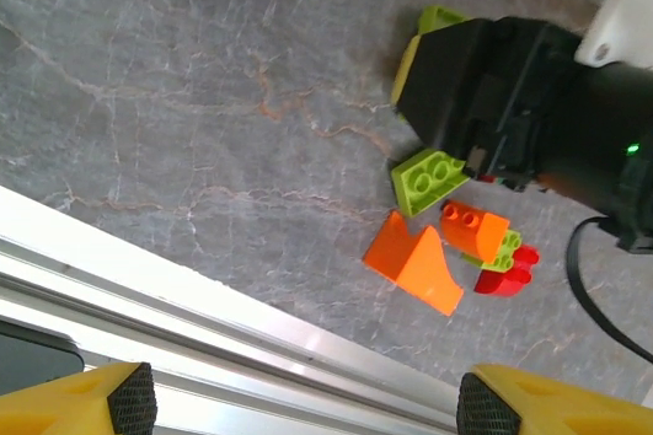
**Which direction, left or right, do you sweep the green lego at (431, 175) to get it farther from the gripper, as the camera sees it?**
Right

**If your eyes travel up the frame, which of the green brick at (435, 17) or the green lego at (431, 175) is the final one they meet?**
The green brick

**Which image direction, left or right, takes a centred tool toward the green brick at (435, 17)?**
Right

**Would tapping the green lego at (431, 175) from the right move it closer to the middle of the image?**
Yes

